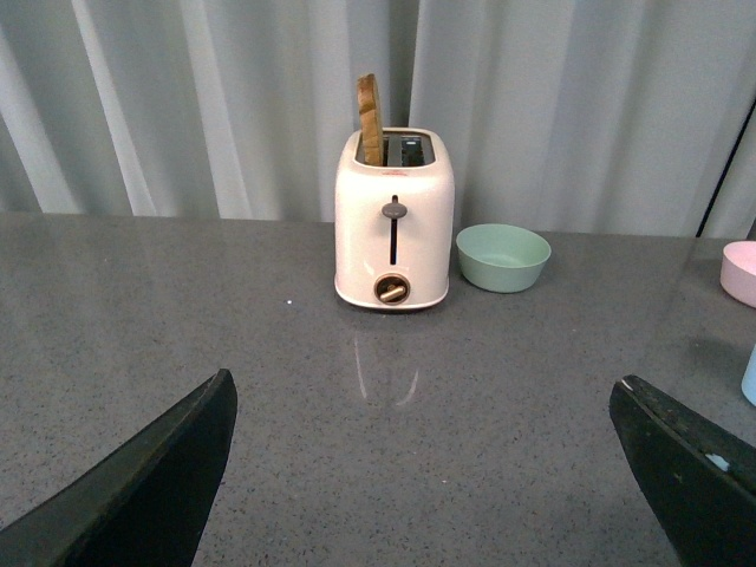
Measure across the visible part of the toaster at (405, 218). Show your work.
Physical size ≈ 12.3 cm
Endpoints: (334, 216), (451, 220)
Size in the image = sqrt((451 - 334)^2 + (220 - 216)^2) = 117 px
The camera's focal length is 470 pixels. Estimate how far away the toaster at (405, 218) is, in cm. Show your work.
Distance = focal length * physical size / size in the image = 470 * 12.3 / 117 = 49.4 cm
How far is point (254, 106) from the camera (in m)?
0.678
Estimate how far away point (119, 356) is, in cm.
48.5
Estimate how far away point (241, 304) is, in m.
0.568
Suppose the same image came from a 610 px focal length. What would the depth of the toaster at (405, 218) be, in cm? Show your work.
Distance = focal length * physical size / size in the image = 610 * 12.3 / 117 = 64.1 cm
